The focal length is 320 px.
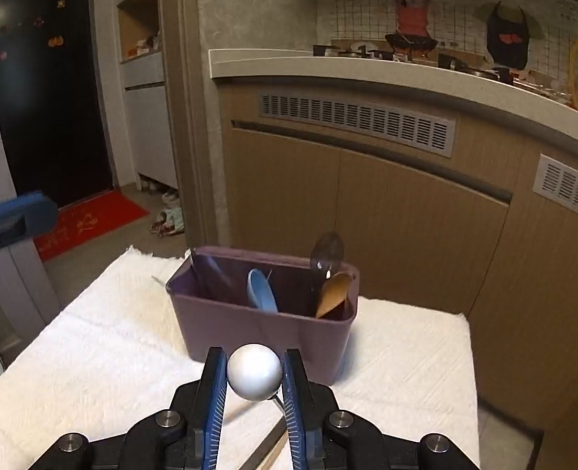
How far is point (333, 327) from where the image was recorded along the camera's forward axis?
275 millimetres

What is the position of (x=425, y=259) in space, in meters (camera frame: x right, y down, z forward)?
(0.341, 0.052, 0.753)

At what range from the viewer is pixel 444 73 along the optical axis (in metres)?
0.533

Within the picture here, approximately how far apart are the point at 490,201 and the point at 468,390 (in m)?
0.430

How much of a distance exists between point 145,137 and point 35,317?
4.684 feet

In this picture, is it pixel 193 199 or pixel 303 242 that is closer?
pixel 303 242

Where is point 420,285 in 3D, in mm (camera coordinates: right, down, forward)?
(346, 124, 789)

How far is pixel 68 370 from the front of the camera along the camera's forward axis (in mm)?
313

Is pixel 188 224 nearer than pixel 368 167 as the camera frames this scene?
No

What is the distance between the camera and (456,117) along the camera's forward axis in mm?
577

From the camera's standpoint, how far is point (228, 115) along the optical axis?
3.474 ft

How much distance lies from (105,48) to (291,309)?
7.537ft

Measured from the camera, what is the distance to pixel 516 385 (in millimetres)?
635

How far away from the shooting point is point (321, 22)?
4.134 feet

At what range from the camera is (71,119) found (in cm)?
182.0

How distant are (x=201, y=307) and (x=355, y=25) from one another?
1.362m

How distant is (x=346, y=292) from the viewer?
13.12 inches

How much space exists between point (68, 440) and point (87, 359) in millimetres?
363

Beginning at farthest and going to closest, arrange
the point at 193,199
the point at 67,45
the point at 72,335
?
the point at 67,45, the point at 193,199, the point at 72,335

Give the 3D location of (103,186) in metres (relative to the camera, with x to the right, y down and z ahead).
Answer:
(-1.413, -0.409, 2.183)

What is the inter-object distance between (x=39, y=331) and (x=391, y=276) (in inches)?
45.20

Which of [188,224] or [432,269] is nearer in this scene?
[432,269]

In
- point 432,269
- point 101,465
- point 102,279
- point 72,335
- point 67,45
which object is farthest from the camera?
point 67,45
